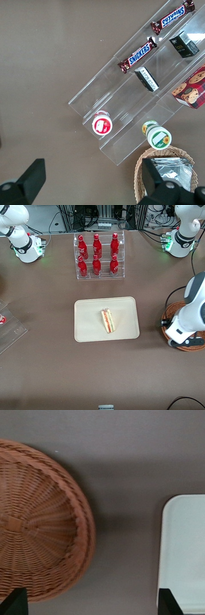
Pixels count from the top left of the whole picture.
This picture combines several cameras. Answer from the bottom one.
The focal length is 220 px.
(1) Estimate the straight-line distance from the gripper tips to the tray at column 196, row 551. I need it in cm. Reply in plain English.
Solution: The tray at column 196, row 551 lies roughly 32.6 centimetres from the fingertips.
